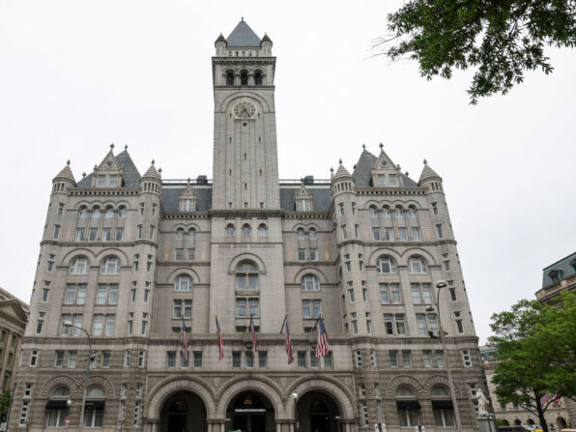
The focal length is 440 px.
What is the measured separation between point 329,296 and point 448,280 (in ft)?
47.0

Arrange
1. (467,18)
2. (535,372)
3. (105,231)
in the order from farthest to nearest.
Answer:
1. (105,231)
2. (535,372)
3. (467,18)

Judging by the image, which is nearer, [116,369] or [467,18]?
[467,18]

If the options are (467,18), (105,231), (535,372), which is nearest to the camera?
(467,18)

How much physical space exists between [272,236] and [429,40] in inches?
1807

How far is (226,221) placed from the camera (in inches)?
2265

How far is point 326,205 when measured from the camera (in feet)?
212

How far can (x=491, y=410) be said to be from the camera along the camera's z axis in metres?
38.2

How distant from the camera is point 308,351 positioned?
161 feet

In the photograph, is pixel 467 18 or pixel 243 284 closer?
pixel 467 18

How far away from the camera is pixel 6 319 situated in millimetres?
65268

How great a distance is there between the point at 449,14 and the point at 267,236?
153 ft

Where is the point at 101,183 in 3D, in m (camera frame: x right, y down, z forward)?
(-25.02, -4.41, 56.80)

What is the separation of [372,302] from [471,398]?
543 inches

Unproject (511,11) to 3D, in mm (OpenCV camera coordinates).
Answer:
(5986, -5513, 12276)

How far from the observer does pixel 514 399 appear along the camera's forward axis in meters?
42.5

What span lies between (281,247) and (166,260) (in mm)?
14964

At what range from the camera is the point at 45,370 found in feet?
147

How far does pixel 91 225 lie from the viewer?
176 ft

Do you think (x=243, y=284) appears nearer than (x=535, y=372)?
No

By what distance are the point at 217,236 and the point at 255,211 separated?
6086 millimetres

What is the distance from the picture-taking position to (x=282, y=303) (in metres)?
53.5

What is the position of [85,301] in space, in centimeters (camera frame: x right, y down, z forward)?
(-2370, 997, 4928)
